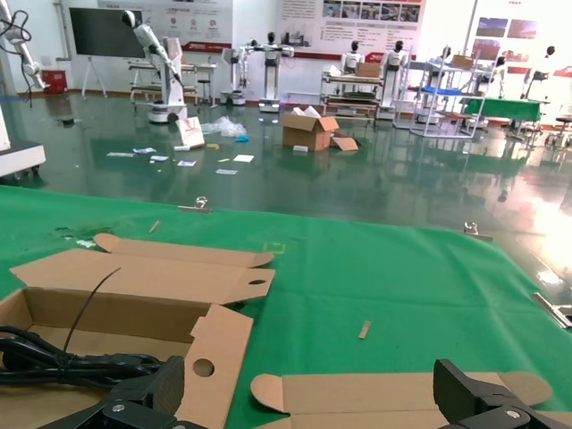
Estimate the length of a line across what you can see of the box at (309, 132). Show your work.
True size ~ 56.2 cm
Endpoints: (283, 130), (331, 134)
Apparent size = sqrt((331 - 283)**2 + (134 - 130)**2) = 48 px
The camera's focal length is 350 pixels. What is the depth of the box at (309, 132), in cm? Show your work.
Distance from the camera = focal length * true size / apparent size = 350 * 56.2 / 48 = 409.8 cm
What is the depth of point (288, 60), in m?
5.537
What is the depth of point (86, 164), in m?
3.197
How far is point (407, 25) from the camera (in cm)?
520.8
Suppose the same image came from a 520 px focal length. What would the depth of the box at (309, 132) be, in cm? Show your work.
Distance from the camera = focal length * true size / apparent size = 520 * 56.2 / 48 = 608.8 cm
